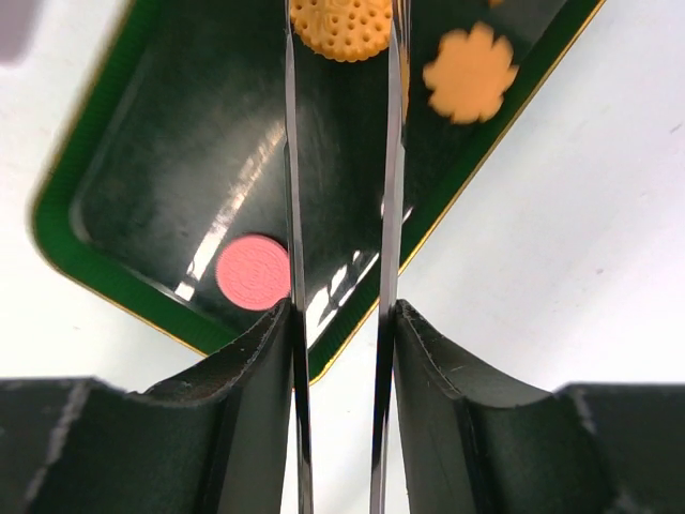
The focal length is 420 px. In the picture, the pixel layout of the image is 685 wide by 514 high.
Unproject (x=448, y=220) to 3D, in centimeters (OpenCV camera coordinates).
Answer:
(5.9, -2.3, 24.1)

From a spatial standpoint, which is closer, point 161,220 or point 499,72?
point 499,72

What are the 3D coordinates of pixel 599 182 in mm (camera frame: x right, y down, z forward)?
(143, -44, 236)

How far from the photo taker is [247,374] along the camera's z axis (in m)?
0.082

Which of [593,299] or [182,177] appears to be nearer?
[182,177]

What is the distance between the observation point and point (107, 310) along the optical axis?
257mm

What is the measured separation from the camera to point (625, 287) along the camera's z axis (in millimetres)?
254

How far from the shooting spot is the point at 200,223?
238 mm

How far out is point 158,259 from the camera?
244 millimetres

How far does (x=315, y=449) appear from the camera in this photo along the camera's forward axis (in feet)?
0.942

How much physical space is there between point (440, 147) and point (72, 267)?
0.696ft

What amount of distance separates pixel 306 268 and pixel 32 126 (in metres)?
0.168

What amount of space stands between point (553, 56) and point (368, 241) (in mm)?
130

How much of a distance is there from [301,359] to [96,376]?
8.01 inches

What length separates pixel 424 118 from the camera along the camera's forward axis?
0.222 meters

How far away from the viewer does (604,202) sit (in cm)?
23.9

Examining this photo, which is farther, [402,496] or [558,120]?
[402,496]

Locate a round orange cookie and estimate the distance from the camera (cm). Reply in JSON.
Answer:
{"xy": [341, 27], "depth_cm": 19.5}
